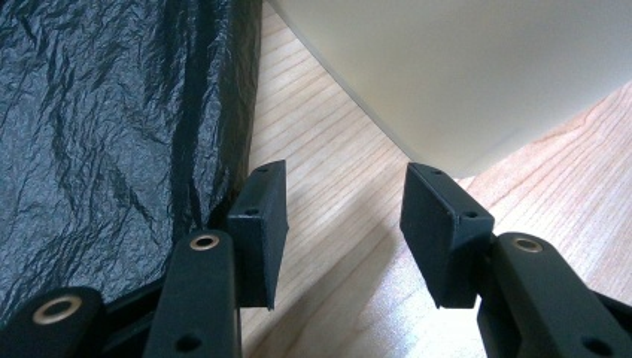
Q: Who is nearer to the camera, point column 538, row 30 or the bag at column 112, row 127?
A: Point column 538, row 30.
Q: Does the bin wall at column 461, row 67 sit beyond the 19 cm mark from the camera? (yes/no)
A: No.
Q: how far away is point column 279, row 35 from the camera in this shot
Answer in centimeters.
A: 14.2 cm.
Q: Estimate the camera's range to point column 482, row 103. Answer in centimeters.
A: 9.2 cm.
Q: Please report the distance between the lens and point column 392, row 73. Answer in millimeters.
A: 110 mm.
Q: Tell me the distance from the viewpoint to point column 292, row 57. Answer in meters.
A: 0.139 m.
